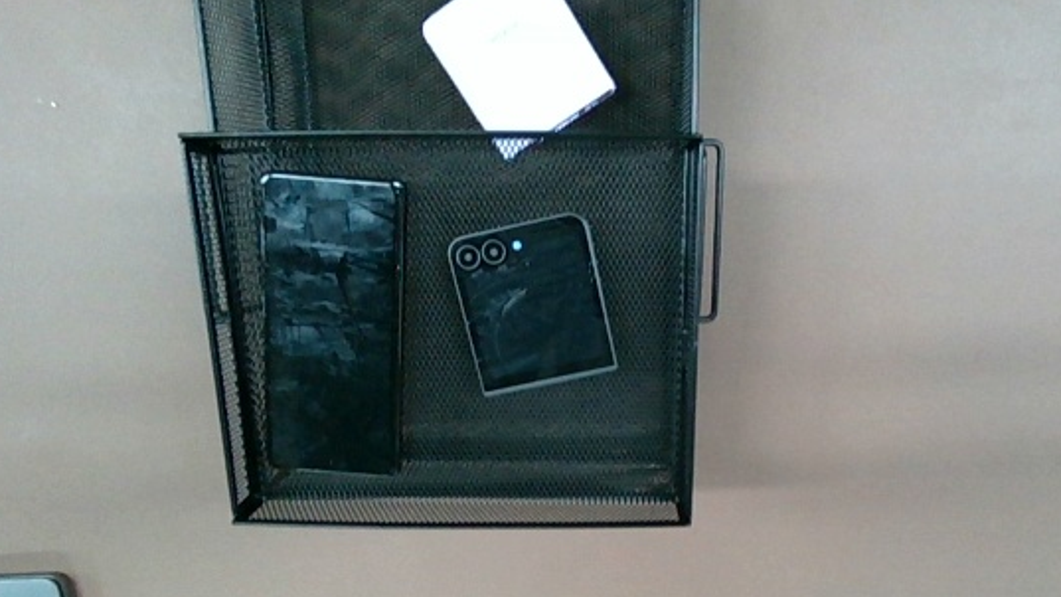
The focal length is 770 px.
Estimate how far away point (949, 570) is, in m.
0.579
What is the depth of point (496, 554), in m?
0.578
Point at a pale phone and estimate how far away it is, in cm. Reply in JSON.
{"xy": [520, 38], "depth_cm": 48.1}
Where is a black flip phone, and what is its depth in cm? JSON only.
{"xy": [534, 303], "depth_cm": 38.9}
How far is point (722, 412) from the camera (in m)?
0.548
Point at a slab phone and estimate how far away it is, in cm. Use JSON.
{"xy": [330, 325], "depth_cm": 39.5}
